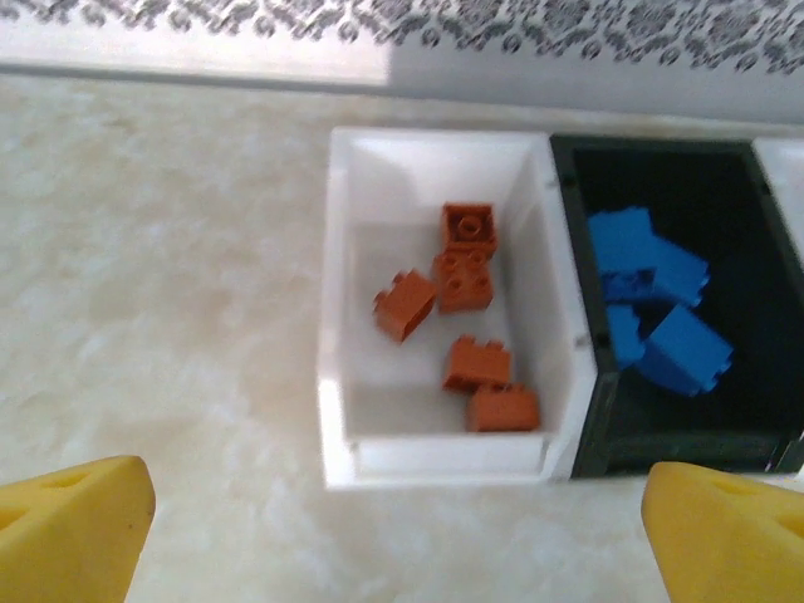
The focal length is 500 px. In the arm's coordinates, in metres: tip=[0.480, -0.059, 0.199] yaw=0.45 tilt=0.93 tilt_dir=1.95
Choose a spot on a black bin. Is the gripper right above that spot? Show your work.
Black bin: pixel (707, 195)
Where the gripper would land: (361, 530)
Error right in the image ≈ 0.198 m
Error up in the image ≈ 0.183 m
Image right, in the arm's axes = (cos(yaw), sin(yaw)) = (cos(0.45), sin(0.45)) = (0.900, 0.435)
Image up, in the arm's axes = (-sin(yaw), cos(yaw)) = (-0.435, 0.900)
Move = error right · image right + error up · image up = 0.198 · (0.900, 0.435) + 0.183 · (-0.435, 0.900) = (0.099, 0.251) m
Target = tip + move = (0.480, -0.059) + (0.099, 0.251) = (0.579, 0.192) m
Distance to move = √(0.099² + 0.251²) = 0.270 m
Lined up (within 0.02 m)? 0.270 ≥ 0.02, so no
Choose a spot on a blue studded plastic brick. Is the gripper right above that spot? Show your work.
Blue studded plastic brick: pixel (623, 323)
Where the gripper would land: (361, 530)
Error right in the image ≈ 0.141 m
Error up in the image ≈ 0.105 m
Image right, in the arm's axes = (cos(yaw), sin(yaw)) = (cos(0.45), sin(0.45)) = (0.900, 0.435)
Image up, in the arm's axes = (-sin(yaw), cos(yaw)) = (-0.435, 0.900)
Move = error right · image right + error up · image up = 0.141 · (0.900, 0.435) + 0.105 · (-0.435, 0.900) = (0.081, 0.156) m
Target = tip + move = (0.480, -0.059) + (0.081, 0.156) = (0.561, 0.097) m
Distance to move = √(0.081² + 0.156²) = 0.176 m
Lined up (within 0.02 m)? 0.176 ≥ 0.02, so no
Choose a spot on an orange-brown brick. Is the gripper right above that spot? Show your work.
Orange-brown brick: pixel (498, 407)
Where the gripper would land: (361, 530)
Error right in the image ≈ 0.066 m
Error up in the image ≈ 0.057 m
Image right, in the arm's axes = (cos(yaw), sin(yaw)) = (cos(0.45), sin(0.45)) = (0.900, 0.435)
Image up, in the arm's axes = (-sin(yaw), cos(yaw)) = (-0.435, 0.900)
Move = error right · image right + error up · image up = 0.066 · (0.900, 0.435) + 0.057 · (-0.435, 0.900) = (0.035, 0.080) m
Target = tip + move = (0.480, -0.059) + (0.035, 0.080) = (0.515, 0.021) m
Distance to move = √(0.035² + 0.080²) = 0.087 m
Lined up (within 0.02 m)? 0.087 ≥ 0.02, so no
